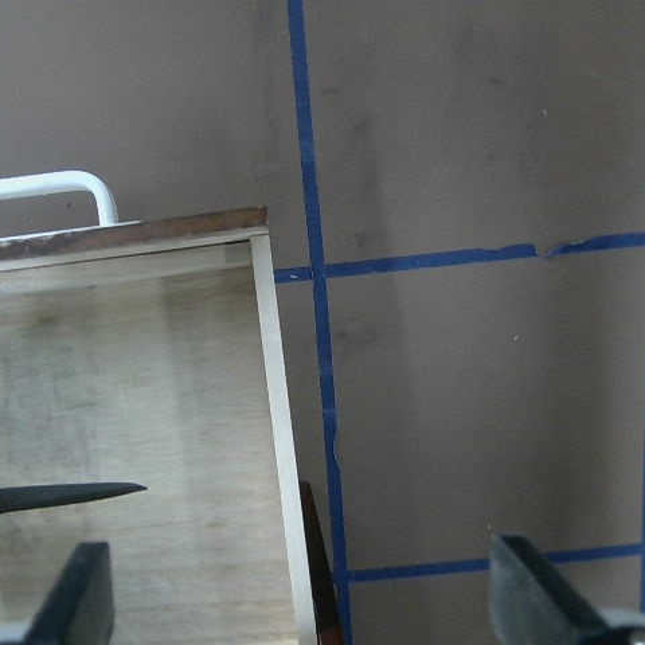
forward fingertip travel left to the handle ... 163 millimeters
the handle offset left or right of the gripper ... 105 millimeters left
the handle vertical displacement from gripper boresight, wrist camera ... 115 millimeters up
